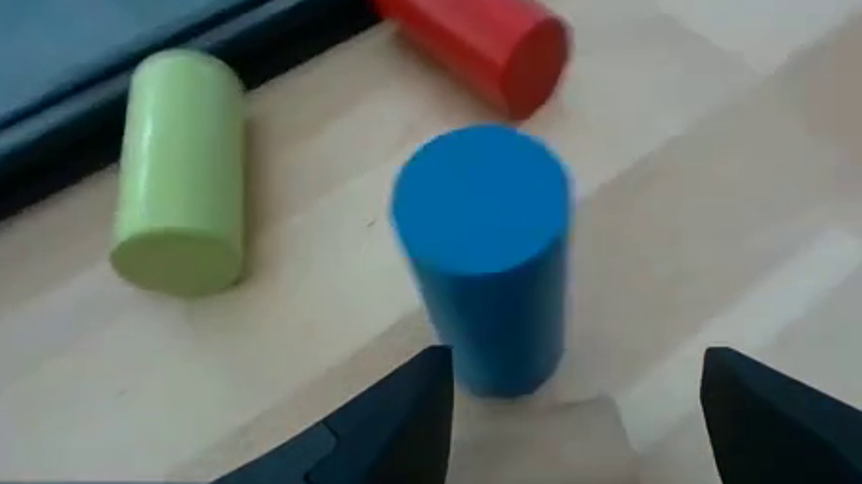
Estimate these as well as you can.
**Question:** Suppose the robot is aiming for the yellow-green cylinder located at column 180, row 220 but is positioned above the blue cylinder located at column 481, row 206 by mistake. To fix this, should it move right or left?
**Answer:** Left.

**Question:** Spin the picture half a turn in its own plane. Which side of the red cylinder located at column 472, row 20 is the yellow-green cylinder located at column 180, row 220 on then, left or right?
**Answer:** Right.

**Question:** To make the red cylinder located at column 472, row 20 as far from the camera as the blue cylinder located at column 481, row 206, which way would the red cylinder located at column 472, row 20 need to move, toward the camera or away from the camera?
**Answer:** Toward the camera.

**Question:** If I tell someone to run a cable straight from the camera to one object, which needs less cable, the blue cylinder located at column 481, row 206 or the red cylinder located at column 472, row 20?
**Answer:** The blue cylinder.

